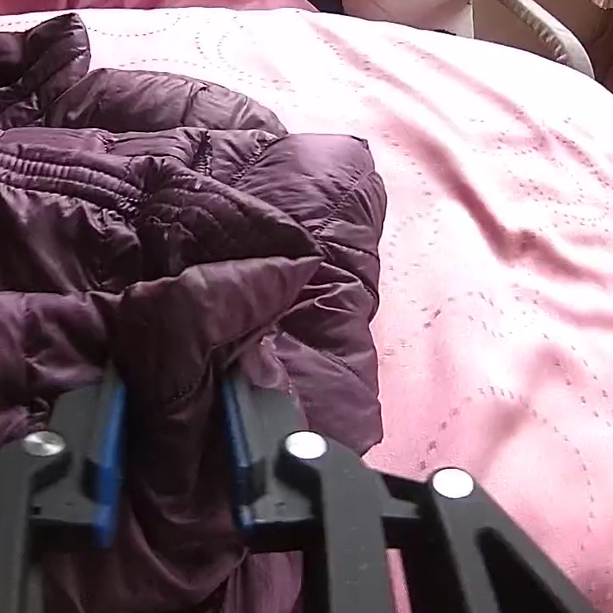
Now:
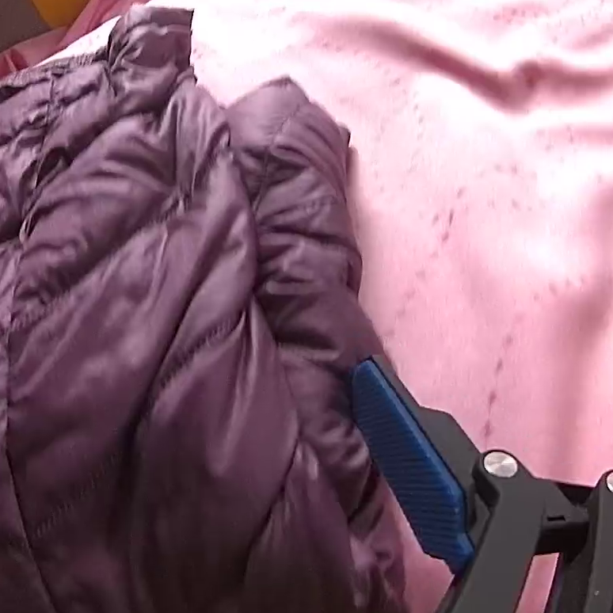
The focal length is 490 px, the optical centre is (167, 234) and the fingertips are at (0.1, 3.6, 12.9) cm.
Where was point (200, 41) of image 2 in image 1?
[283, 77]
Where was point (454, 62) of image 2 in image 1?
[476, 203]
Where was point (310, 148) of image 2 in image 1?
[372, 207]
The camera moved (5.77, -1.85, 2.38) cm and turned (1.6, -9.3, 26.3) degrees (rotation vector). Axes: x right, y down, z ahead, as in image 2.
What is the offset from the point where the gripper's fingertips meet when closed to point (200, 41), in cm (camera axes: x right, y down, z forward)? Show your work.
In image 1: (283, 77)
Lens distortion: small
Corrected for the turn = (283, 77) rotated by (-1.6, 9.3, -26.3) degrees = (283, 31)
Shift in x = 283 - 200 = 83 px
Pixels from centre = 283 - 167 = 116 px
Depth = (focal length * move right - pixels from centre * move ahead) / shift = (490 * 5.77 - 116 * 2.38) / 83 = (2827.3 - 276.08) / 83 = 2551.22 / 83 = 30.7 cm
Right of the camera ≈ 2.2 cm
Down from the camera ≈ -12.8 cm
From the fingertips = (right, down, depth) - fingertips = (2.2, -12.8, 30.7) - (0.1, 3.6, 12.9) = (2.1, -16.4, 17.8) cm
Would closing now pinch that exact spot? no
